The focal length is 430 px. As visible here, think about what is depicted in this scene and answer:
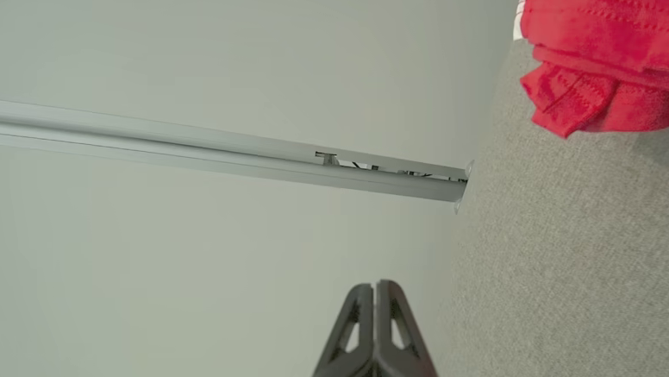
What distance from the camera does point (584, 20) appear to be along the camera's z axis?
5.96 inches

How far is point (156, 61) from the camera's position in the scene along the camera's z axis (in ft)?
2.248

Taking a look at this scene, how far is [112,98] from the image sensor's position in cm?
67.1

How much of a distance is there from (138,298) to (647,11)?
2.614 ft

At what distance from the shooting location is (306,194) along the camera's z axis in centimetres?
71.2

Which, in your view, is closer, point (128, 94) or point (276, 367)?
point (128, 94)

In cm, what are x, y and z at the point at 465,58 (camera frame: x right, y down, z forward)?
(20.5, -20.2, 68.8)

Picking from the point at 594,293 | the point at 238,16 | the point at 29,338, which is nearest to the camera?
the point at 594,293

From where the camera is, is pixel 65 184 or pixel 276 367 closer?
pixel 65 184

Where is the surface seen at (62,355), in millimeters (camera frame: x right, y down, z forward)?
(-500, 307, 773)

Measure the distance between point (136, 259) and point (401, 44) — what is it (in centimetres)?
55.1

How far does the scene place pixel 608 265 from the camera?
18.3cm

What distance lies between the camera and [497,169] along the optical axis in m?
0.343

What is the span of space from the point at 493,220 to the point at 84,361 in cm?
80.3

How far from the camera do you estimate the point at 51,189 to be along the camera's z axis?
2.268 feet

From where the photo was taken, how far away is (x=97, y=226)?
2.321ft

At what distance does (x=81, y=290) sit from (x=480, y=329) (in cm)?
70.1

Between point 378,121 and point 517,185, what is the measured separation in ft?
1.433

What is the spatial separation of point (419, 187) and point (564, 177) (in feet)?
1.585

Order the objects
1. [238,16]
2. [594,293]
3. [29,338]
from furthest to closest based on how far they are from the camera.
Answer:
1. [29,338]
2. [238,16]
3. [594,293]

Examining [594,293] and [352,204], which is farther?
[352,204]

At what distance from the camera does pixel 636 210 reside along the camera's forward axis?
17.5 cm

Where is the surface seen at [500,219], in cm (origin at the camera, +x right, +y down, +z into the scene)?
(12.4, 2.3, 31.0)
